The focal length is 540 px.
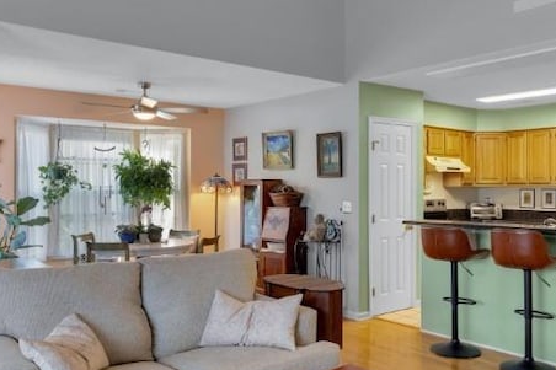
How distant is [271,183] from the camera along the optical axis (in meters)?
6.52

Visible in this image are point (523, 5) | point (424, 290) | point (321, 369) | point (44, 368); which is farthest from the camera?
point (424, 290)

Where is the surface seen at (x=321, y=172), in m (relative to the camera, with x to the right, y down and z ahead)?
(0.49, -0.14, 5.98)

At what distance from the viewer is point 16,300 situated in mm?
2725

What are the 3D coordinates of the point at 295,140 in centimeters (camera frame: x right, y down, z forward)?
(22, -52, 640)

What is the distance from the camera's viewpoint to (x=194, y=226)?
7550 millimetres

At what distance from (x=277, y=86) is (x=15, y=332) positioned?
3930 millimetres

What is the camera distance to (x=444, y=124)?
6.98 metres

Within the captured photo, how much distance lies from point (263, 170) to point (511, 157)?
338 centimetres

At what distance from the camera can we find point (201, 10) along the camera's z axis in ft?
15.6

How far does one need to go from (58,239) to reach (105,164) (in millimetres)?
1101

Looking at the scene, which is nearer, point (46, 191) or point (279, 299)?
point (279, 299)

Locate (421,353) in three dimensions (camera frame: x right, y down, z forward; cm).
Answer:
(118, 139, 435)

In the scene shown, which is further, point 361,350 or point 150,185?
point 150,185

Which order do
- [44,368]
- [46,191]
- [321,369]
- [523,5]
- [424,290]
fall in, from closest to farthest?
[44,368], [321,369], [523,5], [424,290], [46,191]

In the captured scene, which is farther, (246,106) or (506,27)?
(246,106)

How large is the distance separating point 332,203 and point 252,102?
77.2 inches

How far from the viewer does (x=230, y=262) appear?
341 cm

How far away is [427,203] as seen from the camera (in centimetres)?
697

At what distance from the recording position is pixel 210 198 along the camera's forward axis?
7.67 metres

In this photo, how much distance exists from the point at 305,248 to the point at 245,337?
313 centimetres

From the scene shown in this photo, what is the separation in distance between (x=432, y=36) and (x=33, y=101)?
4.38m

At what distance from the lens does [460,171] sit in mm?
7004
